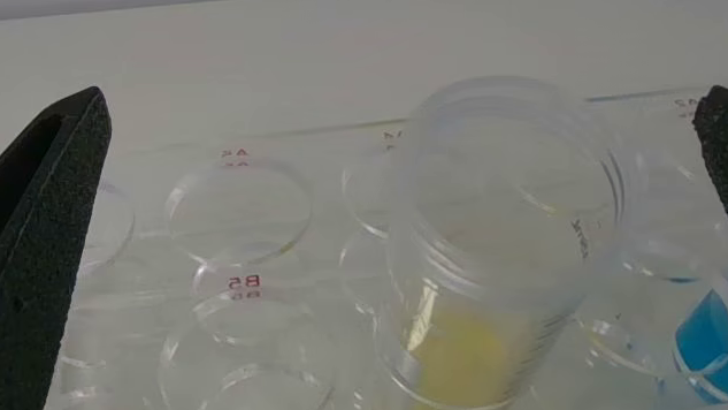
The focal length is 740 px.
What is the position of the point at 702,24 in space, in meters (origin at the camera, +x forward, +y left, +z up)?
(0.344, -0.158, 0.085)

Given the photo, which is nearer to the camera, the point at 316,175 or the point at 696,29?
the point at 316,175

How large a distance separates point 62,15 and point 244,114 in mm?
118

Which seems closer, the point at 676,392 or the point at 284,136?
the point at 676,392

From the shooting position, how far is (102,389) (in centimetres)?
21.0

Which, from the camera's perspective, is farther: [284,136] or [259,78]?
[259,78]

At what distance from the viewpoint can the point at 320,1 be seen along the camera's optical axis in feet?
1.151

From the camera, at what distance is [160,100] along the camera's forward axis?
0.299 metres

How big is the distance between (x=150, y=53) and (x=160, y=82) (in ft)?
0.073

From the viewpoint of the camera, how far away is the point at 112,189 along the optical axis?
266 mm

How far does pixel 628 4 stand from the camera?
35.5 centimetres

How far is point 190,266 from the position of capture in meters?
0.241

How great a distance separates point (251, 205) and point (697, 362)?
0.146m

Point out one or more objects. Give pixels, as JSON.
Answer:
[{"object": "clear tube rack", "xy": [239, 207]}]

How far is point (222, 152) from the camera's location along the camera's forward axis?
27.9cm

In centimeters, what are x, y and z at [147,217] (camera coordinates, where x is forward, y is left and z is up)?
(25.6, 7.5, -0.4)

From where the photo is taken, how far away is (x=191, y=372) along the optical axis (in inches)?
8.47

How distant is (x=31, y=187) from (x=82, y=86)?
0.764 ft
